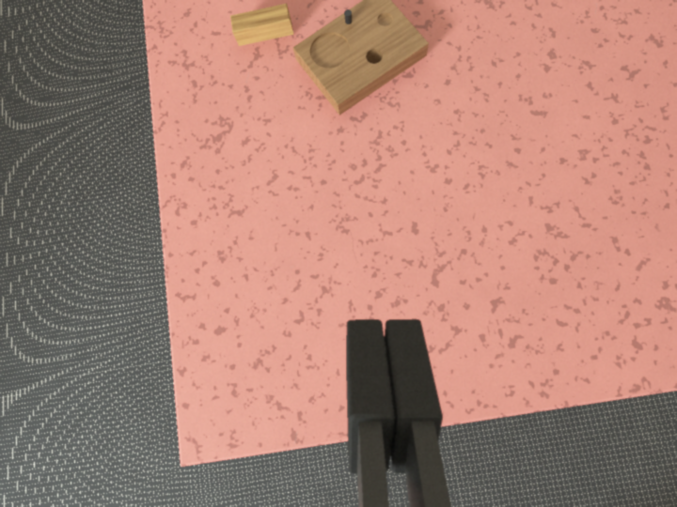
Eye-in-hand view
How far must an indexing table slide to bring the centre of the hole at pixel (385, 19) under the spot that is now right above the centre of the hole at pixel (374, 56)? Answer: 3.6 centimeters.
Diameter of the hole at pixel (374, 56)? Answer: 1.4 centimeters.
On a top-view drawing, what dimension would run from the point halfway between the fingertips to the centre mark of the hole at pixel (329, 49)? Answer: 24.5 centimeters.
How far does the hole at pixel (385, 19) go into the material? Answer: 0.3 centimeters.
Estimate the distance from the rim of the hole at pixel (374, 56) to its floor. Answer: 1.3 centimeters.
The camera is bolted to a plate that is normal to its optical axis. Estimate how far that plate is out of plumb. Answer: 78 degrees.
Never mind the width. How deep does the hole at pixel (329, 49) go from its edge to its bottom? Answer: 0.3 centimeters.
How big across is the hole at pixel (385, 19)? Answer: 1.3 centimeters.
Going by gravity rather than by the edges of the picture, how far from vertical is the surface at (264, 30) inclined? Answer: 1 degree.
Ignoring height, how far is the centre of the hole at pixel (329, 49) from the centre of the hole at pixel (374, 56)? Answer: 3.8 centimeters.
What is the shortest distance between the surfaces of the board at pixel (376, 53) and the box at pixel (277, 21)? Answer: 2.2 centimeters.
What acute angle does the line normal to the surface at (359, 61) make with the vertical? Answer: 0 degrees.
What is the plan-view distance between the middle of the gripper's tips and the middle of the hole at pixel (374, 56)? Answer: 23.4 centimeters.
